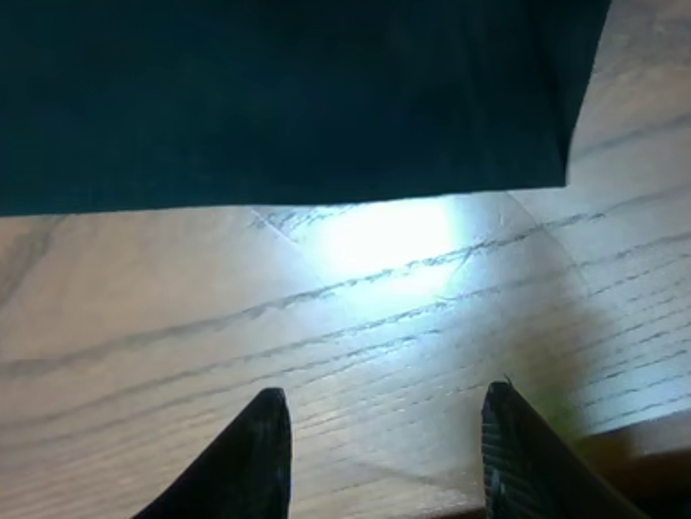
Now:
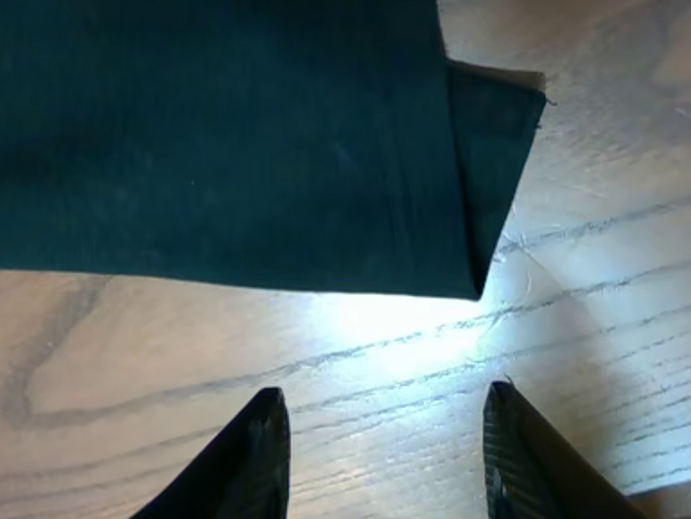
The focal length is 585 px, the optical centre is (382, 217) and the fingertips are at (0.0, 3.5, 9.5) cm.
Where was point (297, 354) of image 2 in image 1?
[263, 296]
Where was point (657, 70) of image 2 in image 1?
out of view
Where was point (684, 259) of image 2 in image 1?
[660, 189]
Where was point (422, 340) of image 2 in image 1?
[392, 278]
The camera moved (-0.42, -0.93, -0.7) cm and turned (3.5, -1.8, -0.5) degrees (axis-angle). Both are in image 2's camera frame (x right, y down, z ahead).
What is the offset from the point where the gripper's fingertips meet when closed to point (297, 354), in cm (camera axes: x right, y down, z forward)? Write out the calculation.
Match in image 1: (263, 296)
Lens distortion: small
With the camera's turn undone = (263, 296) rotated by (-3.5, 1.8, 0.5) degrees = (280, 331)
Shift in y = 331 − 354 = -23 px
Pixels from centre = 331 − 217 = 114 px
Depth = (focal length × move down − pixels from centre × move ahead) / shift = (585 × (-0.93) − 114 × (-0.7)) / (-23) = (-544.05 − (-79.8)) / (-23) = -464.25 / (-23) = 20.2 cm
Right of the camera = (x − centre x) × depth / focal length = (297 − 382) × 20.2 / 585 = -2.9 cm
Down from the camera = (y − centre y) × depth / focal length = (354 − 217) × 20.2 / 585 = 4.7 cm
From the fingertips = (right, down, depth) − fingertips = (-2.9, 4.7, 20.2) − (0.0, 3.5, 9.5) = (-2.9, 1.2, 10.7) cm
Between the fingers? no
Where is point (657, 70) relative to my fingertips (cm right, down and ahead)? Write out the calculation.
Match in image 1: out of view, so can't triangulate
Estimated depth ≈ 14.1 cm
Right of the camera = (x − centre x) × depth / focal length = (657 − 382) × 14.1 / 585 = 6.6 cm
Down from the camera = (y − centre y) × depth / focal length = (70 − 217) × 14.1 / 585 = -3.5 cm
From the fingertips = (right, down, depth) − fingertips = (6.6, -3.5, 14.1) − (0.0, 3.5, 9.5) = (6.6, -7.0, 4.6) cm
Between the fingers? no
